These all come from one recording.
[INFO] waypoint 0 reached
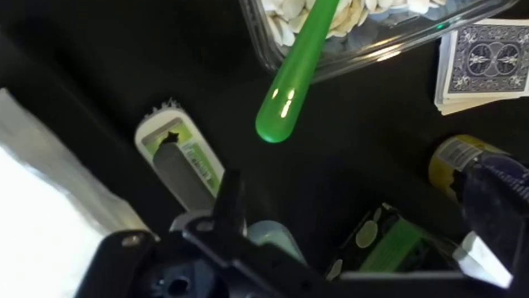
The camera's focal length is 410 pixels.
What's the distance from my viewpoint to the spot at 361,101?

33 cm

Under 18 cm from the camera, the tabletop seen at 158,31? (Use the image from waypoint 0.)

No

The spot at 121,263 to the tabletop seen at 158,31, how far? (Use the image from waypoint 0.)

21 cm

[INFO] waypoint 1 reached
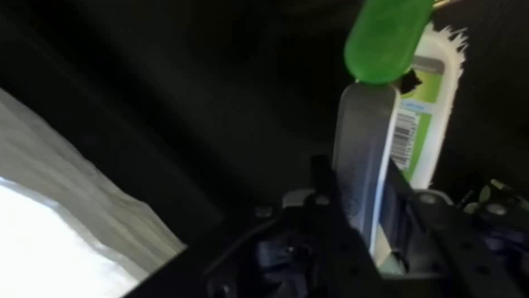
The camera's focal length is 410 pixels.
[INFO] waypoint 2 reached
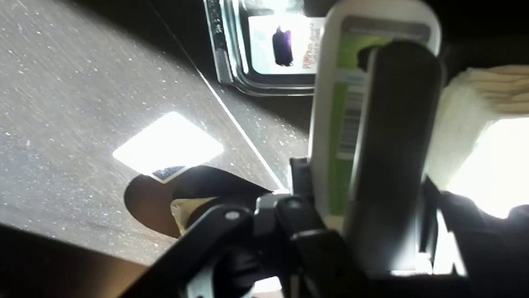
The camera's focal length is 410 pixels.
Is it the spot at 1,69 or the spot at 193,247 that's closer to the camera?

The spot at 193,247

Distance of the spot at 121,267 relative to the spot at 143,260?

4 cm

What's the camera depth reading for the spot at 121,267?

60 cm

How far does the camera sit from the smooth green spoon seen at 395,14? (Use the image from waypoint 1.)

13 cm

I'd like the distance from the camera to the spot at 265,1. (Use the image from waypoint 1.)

21 cm

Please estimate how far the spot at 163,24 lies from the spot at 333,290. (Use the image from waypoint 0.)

24 cm

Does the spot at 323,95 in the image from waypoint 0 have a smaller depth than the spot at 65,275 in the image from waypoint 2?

Yes

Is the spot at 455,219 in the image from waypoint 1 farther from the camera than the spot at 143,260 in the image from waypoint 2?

No

